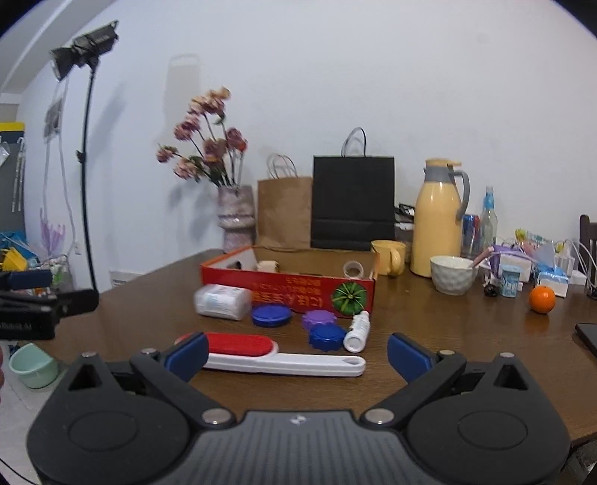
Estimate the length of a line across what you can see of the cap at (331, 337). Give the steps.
Actual span: about 4.7 cm
Endpoints: (309, 337), (344, 337)
Apparent span = 344 - 309 = 35 px
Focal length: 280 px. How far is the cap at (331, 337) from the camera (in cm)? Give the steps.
Depth = focal length * actual span / apparent span = 280 * 4.7 / 35 = 37.6 cm
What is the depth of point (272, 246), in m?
0.94
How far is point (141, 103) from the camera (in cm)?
102.0
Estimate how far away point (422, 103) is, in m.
0.75
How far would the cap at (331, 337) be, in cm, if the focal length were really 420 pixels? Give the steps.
Depth = focal length * actual span / apparent span = 420 * 4.7 / 35 = 56.4 cm
